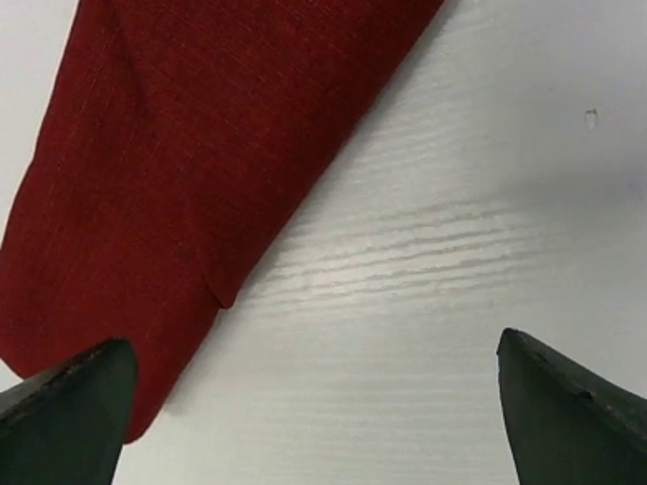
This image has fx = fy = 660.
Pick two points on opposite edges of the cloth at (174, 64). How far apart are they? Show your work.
Real span ≈ 8.7 cm
Edges: (80, 1), (327, 166)
Span in pixels = √((327 - 80)² + (166 - 1)²) = 297 px
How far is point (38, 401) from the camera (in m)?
0.103
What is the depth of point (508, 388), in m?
0.142
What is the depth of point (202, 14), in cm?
17.6
